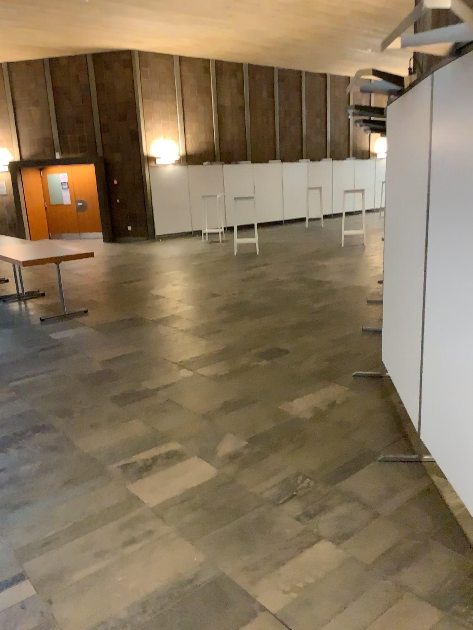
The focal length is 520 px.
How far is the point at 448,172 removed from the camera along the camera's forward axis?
7.27ft

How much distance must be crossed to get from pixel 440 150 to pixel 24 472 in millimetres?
2652

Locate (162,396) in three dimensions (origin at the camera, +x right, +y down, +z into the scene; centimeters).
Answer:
(-53, 64, 380)

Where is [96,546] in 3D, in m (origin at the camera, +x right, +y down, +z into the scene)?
(-0.60, 1.03, 2.25)

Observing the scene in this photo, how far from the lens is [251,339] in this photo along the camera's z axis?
191 inches

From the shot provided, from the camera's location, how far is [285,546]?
221 centimetres

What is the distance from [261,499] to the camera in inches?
100

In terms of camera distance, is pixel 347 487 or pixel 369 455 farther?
pixel 369 455

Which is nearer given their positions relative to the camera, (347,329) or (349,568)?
(349,568)

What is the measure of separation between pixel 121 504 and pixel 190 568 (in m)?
0.58

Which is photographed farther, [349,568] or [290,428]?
[290,428]

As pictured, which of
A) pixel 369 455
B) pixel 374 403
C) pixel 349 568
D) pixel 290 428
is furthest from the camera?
pixel 374 403

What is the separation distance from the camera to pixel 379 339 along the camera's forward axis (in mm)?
4641

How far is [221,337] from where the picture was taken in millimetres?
4961

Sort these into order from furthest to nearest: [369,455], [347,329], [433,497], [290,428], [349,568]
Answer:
[347,329], [290,428], [369,455], [433,497], [349,568]

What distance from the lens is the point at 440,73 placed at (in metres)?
2.17

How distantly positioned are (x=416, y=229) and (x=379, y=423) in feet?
3.97

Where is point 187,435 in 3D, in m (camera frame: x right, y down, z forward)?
(-0.30, 0.78, 3.21)

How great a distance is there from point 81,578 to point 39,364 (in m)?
2.87

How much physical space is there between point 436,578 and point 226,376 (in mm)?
2299

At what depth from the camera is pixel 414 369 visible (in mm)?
2938

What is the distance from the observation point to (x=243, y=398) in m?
3.68

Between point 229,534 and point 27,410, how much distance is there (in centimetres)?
201
